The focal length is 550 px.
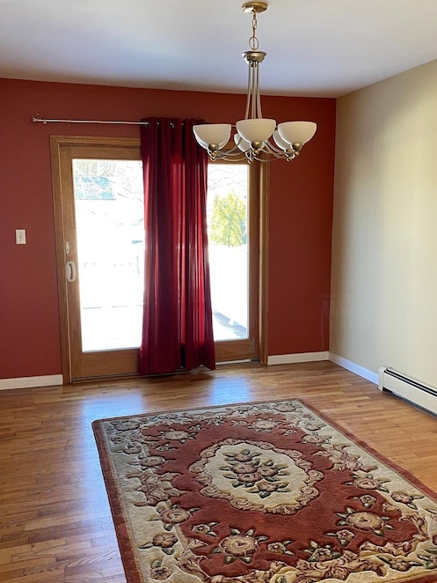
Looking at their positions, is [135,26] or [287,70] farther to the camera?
[287,70]

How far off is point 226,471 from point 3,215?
2.90 m

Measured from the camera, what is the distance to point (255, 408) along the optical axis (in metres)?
4.30

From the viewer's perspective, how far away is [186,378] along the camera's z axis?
201 inches

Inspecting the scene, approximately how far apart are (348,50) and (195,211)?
75.6 inches

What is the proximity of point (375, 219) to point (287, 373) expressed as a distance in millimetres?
1659

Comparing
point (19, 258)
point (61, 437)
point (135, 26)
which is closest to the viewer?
point (135, 26)

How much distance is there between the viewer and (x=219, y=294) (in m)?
5.40

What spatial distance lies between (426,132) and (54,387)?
12.3ft

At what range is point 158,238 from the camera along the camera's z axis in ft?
16.3

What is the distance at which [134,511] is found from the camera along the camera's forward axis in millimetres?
2832

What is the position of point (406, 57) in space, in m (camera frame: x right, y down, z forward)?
(1.35, -1.67, 3.92)

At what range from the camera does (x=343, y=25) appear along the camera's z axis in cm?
321

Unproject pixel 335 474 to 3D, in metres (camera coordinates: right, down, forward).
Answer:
(0.69, 1.08, 3.20)

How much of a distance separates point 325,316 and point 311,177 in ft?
4.69

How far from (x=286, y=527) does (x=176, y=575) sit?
24.0 inches

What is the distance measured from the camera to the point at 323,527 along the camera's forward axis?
2659mm

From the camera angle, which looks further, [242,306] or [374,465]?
[242,306]

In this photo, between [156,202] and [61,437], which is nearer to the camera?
[61,437]

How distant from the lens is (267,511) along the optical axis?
2.81 metres

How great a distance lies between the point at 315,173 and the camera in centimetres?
545

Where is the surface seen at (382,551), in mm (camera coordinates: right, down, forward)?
(751, 1187, 2459)

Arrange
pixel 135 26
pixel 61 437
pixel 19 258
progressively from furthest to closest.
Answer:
pixel 19 258, pixel 61 437, pixel 135 26
